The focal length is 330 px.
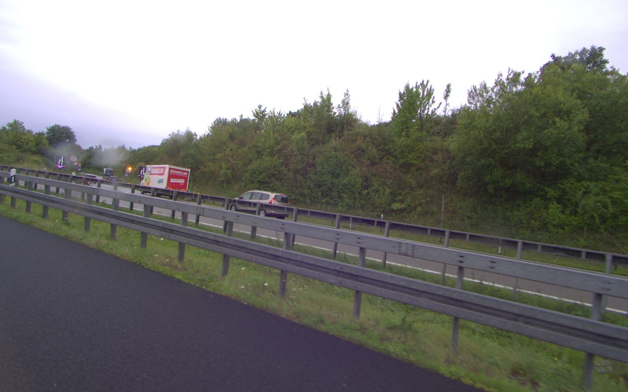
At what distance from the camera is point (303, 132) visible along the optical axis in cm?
3414

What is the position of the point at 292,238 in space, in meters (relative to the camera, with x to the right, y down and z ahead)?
(-0.37, 0.69, 5.63)

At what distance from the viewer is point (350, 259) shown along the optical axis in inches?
326

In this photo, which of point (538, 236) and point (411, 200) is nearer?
point (538, 236)

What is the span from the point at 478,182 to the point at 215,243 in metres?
27.1

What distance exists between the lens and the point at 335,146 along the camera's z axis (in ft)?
106

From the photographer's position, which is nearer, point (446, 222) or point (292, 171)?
point (446, 222)

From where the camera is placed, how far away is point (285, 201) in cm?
1936

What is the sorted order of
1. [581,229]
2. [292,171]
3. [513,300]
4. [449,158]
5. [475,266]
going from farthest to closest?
[292,171], [449,158], [581,229], [513,300], [475,266]

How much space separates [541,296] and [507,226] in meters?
17.7

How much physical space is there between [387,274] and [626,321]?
4.02 m

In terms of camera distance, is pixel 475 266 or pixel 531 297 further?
pixel 531 297

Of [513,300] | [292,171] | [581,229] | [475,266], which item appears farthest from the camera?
[292,171]

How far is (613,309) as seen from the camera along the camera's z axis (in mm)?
6572

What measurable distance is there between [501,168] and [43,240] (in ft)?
82.5

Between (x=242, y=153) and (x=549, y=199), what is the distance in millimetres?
33969

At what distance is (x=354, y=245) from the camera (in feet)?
15.5

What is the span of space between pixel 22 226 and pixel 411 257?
9387mm

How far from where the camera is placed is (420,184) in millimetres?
29235

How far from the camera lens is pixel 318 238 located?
16.4 ft

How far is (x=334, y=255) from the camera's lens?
852 centimetres

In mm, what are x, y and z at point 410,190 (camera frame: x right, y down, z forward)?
(8612, -515, 29804)

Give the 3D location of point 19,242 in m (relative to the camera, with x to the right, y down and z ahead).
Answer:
(-5.84, 0.88, 6.58)
